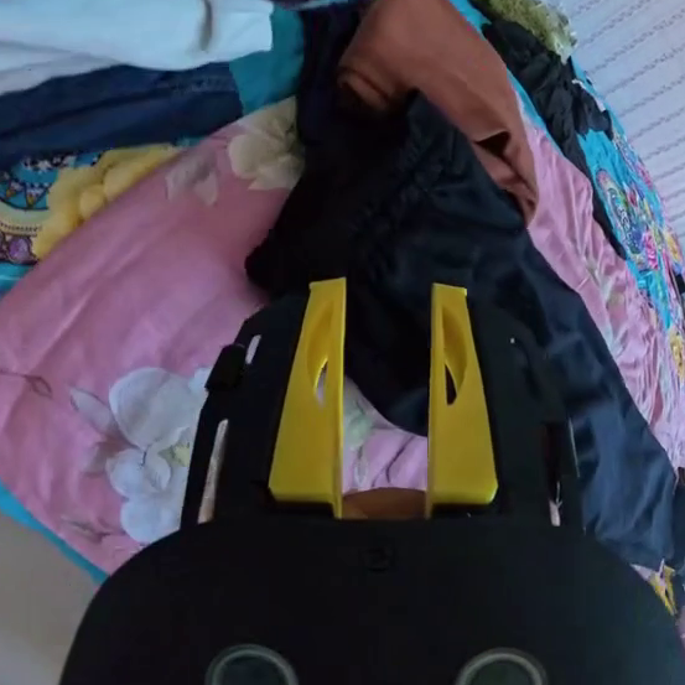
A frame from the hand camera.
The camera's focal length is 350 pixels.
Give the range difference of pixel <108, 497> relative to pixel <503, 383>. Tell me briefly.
In this image, pixel <108, 497> is behind pixel <503, 383> by roughly 0.091 meters.

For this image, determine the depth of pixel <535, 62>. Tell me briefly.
The range from the camera to pixel <535, 62> is 0.594 meters.

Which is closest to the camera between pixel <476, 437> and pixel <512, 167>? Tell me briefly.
Of pixel <476, 437> and pixel <512, 167>, the shallower in depth is pixel <476, 437>.

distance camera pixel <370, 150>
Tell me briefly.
From where the picture was taken, pixel <370, 150> is about 0.240 meters away.

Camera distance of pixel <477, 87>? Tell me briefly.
In camera coordinates, pixel <477, 87> has a depth of 0.272 meters.

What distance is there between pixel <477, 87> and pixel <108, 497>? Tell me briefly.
In the real scene, pixel <477, 87> and pixel <108, 497> are separated by 0.450 meters, point to point.

